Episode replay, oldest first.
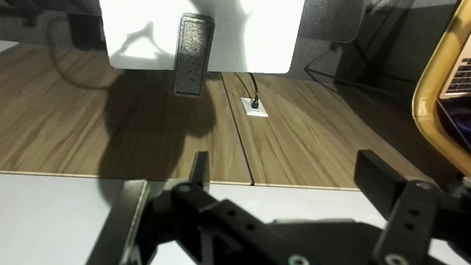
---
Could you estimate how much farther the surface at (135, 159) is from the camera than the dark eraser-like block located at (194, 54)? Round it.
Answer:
It's 27 cm farther away.
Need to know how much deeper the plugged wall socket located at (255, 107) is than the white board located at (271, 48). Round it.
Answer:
Around 56 cm, I think.
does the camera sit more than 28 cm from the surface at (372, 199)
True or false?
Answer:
False
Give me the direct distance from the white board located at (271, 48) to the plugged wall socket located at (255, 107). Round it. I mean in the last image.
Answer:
I'd say 57 cm.
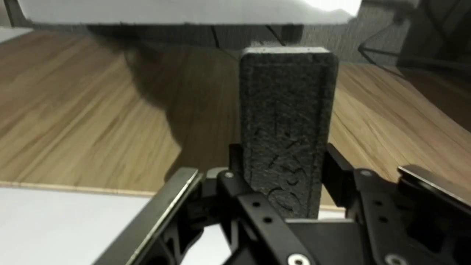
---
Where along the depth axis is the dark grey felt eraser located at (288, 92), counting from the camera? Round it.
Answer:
It's roughly 15 cm from the lens.
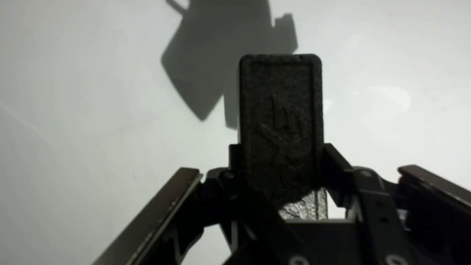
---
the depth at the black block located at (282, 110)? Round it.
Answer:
Roughly 16 cm from the viewpoint.
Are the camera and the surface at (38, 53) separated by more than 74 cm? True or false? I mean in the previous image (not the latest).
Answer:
True
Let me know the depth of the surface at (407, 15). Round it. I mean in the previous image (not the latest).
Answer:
The camera is 100 cm from the surface at (407, 15).
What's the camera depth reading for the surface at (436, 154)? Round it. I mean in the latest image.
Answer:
Its depth is about 29 cm.
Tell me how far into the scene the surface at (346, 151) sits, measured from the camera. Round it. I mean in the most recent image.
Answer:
It's about 29 cm away.
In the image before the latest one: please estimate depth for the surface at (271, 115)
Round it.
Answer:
About 15 cm.
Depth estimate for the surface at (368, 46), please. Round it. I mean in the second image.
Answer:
Depth: 107 cm.
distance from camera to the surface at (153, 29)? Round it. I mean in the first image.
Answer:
It's roughly 41 cm from the lens.
